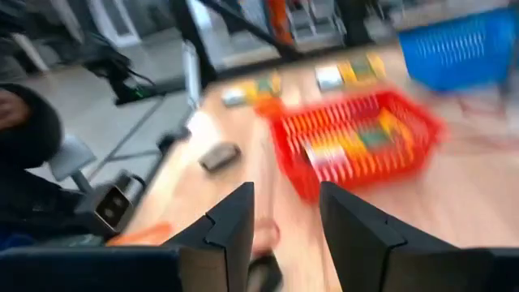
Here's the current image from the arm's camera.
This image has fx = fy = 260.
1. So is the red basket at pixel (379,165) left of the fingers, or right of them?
right
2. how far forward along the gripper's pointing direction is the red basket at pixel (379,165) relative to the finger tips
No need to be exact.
13 cm
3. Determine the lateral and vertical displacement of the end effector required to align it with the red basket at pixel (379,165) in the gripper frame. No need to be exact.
10 cm right, then 5 cm down
